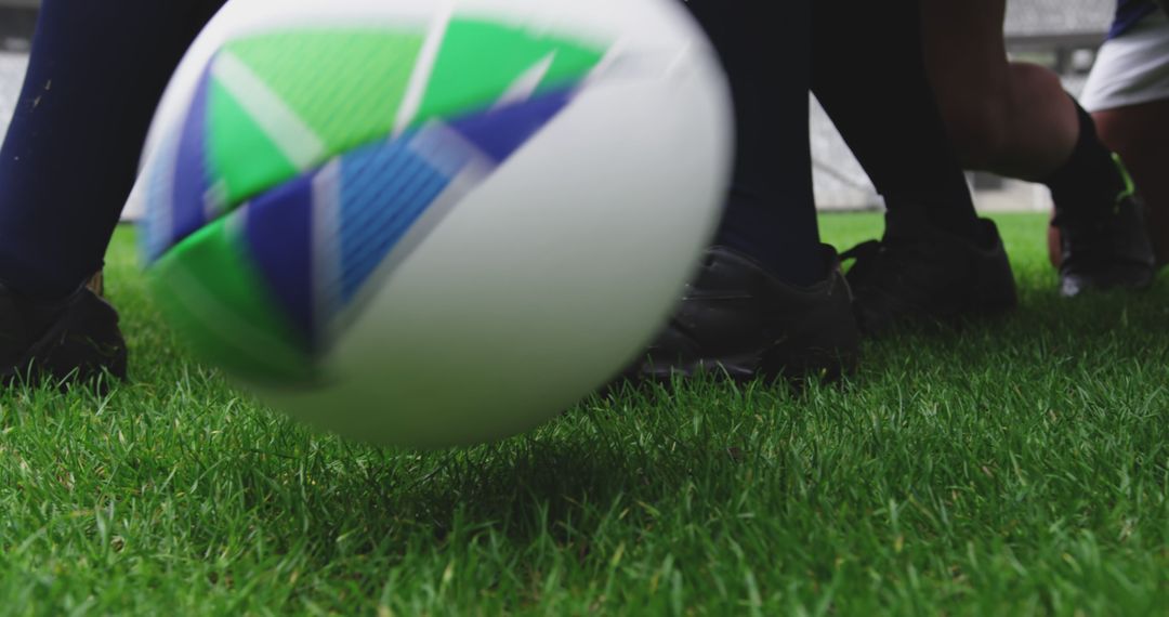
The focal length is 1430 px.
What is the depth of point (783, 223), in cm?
135.5
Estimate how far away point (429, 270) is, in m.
0.92
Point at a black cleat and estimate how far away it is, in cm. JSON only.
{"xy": [754, 325], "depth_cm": 132.8}
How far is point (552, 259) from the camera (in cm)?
93.5
